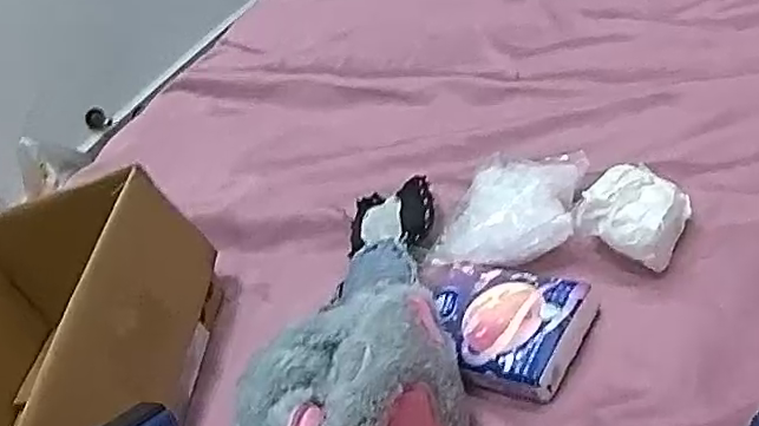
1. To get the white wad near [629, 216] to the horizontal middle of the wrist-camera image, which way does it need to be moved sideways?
left
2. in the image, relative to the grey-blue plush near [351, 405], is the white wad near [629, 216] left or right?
right
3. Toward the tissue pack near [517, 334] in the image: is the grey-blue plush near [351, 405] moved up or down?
up
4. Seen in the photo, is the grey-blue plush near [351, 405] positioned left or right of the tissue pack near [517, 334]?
left
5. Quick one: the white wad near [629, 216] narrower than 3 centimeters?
No
